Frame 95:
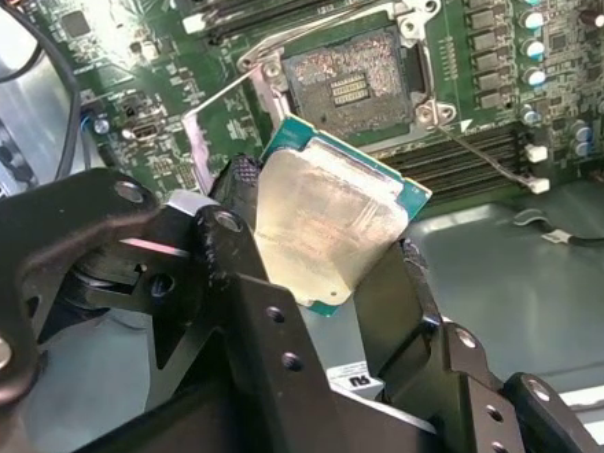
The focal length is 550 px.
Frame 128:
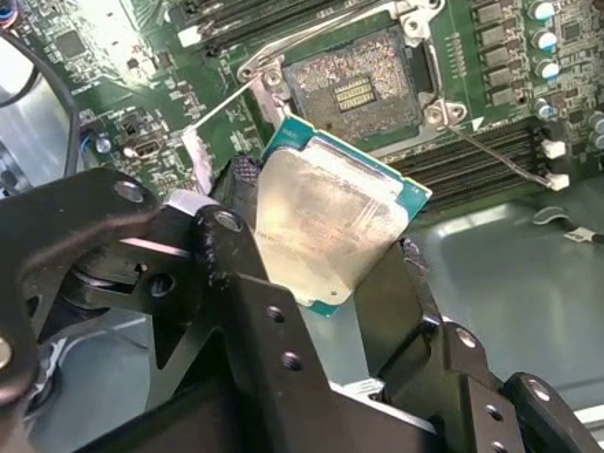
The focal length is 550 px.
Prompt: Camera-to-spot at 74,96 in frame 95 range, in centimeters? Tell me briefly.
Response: Close to 27.2 cm.

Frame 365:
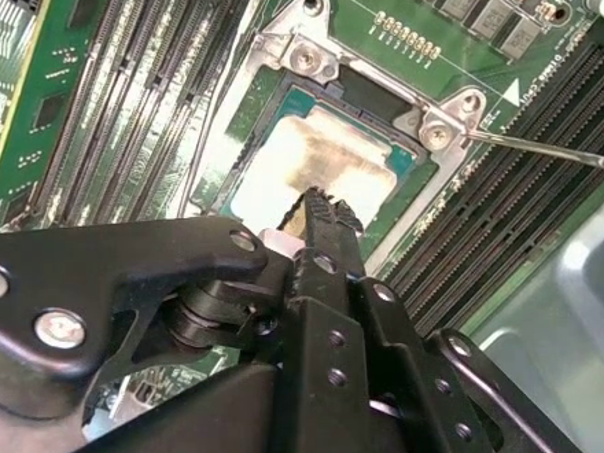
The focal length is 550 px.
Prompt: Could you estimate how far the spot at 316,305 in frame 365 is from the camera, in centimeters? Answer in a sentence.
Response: The depth is 9.8 cm.

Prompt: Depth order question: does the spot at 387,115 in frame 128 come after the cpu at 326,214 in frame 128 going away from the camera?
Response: yep

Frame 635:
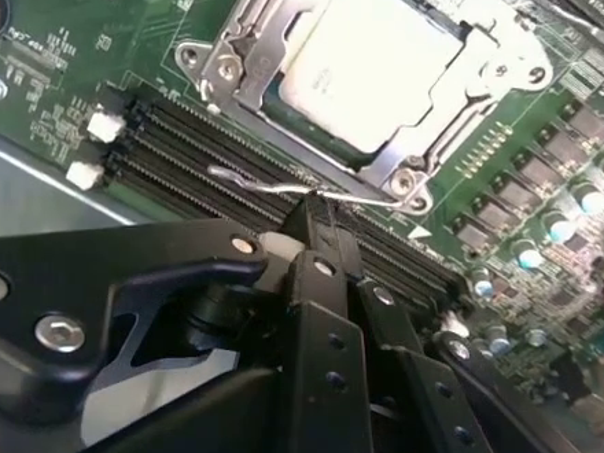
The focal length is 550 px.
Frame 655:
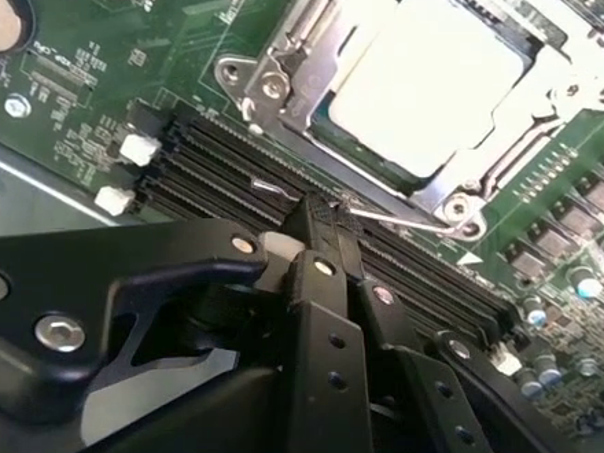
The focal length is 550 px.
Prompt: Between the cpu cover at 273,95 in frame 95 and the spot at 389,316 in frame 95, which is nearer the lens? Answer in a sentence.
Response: The closer one is the spot at 389,316 in frame 95.

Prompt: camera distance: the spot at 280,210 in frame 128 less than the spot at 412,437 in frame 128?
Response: nope

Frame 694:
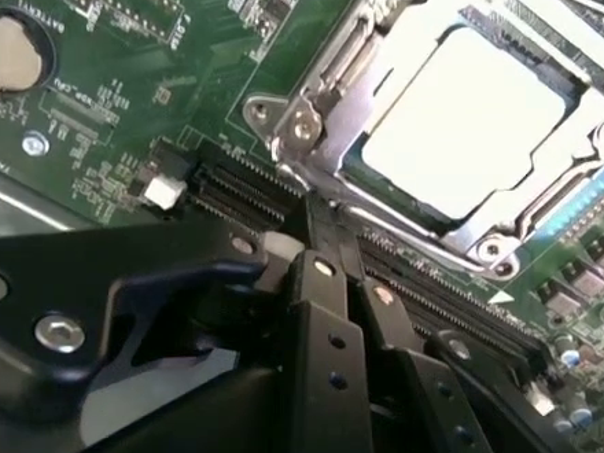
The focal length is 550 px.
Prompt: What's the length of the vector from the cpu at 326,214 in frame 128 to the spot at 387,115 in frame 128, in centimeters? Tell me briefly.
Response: ~15.2 cm

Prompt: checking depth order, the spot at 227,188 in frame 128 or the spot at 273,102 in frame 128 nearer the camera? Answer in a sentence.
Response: The spot at 227,188 in frame 128 is the nearer one.

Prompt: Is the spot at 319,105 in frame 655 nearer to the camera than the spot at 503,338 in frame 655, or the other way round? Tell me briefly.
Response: The spot at 319,105 in frame 655.

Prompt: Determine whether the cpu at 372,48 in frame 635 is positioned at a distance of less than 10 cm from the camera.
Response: nope

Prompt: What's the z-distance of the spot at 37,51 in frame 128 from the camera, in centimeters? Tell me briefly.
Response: About 26.6 cm.

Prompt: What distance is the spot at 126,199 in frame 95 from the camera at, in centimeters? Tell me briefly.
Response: Estimated at 10.1 cm.

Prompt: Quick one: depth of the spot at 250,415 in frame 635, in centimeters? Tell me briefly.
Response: Roughly 7.5 cm from the viewpoint.

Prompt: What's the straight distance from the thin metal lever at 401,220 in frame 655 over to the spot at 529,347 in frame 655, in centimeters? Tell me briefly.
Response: Approximately 6.4 cm.

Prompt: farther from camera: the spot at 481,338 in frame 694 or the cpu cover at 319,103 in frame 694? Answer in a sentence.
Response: The spot at 481,338 in frame 694 is more distant.

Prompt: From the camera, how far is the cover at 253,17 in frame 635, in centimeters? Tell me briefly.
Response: Roughly 16.4 cm.

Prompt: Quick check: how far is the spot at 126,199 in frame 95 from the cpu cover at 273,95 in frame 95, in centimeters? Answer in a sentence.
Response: My estimate is 19.4 cm.

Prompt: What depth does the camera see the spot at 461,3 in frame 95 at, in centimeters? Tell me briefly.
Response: Around 26.9 cm.

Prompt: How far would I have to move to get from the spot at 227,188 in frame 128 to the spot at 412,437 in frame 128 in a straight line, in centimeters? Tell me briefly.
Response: Just about 7.7 cm.

